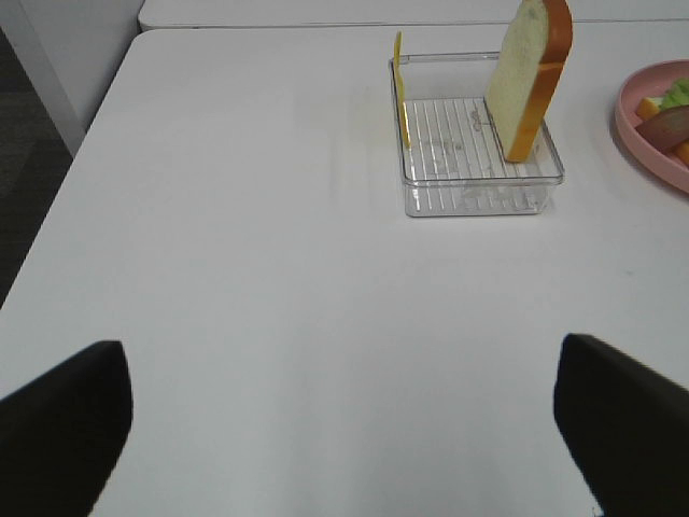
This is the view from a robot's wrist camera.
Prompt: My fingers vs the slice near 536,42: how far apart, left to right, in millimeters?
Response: 168 mm right, roughly.

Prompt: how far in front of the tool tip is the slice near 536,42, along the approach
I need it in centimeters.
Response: 37.3 cm along the approach axis.

